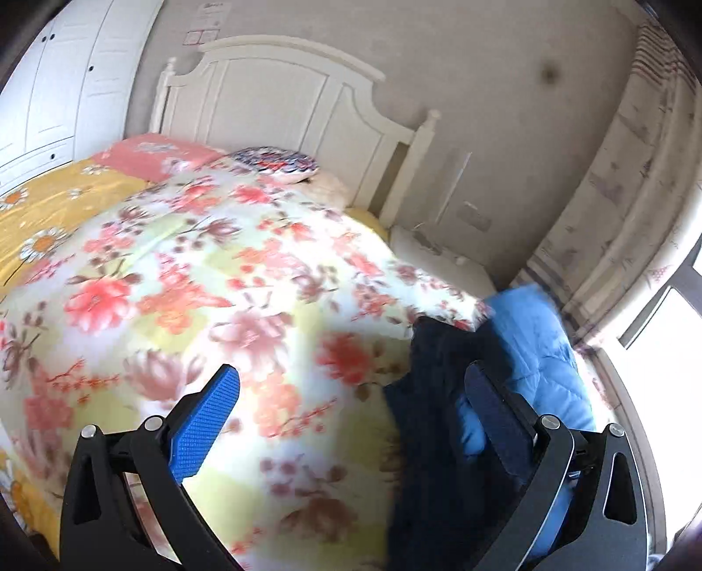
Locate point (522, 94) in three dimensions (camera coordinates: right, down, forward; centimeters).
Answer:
(77.8, -89.8, 81.2)

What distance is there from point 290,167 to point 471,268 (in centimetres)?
90.8

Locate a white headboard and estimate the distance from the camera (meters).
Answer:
[281, 101], 0.989 meters

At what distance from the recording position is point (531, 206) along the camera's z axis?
107.8 centimetres

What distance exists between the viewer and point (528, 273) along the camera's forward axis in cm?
100.2

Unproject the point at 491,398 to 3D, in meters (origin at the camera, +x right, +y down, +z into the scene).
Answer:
(0.052, 0.040, 0.087)

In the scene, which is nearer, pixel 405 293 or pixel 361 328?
pixel 361 328

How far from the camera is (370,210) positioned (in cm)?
123.5

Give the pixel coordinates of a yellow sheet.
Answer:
[48, 207]

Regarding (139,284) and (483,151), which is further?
(483,151)

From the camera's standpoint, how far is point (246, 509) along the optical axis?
0.473 ft

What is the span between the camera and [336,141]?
107.9cm

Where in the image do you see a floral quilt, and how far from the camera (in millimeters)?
(211,286), 249 millimeters

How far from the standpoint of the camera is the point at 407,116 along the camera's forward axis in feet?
3.267

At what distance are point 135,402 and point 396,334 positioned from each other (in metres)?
0.330

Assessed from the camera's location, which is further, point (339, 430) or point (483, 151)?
point (483, 151)

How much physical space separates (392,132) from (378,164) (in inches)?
6.48

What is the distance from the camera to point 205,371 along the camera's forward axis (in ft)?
0.614

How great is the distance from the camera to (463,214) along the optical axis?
46.69 inches

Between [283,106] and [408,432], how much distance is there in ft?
4.256
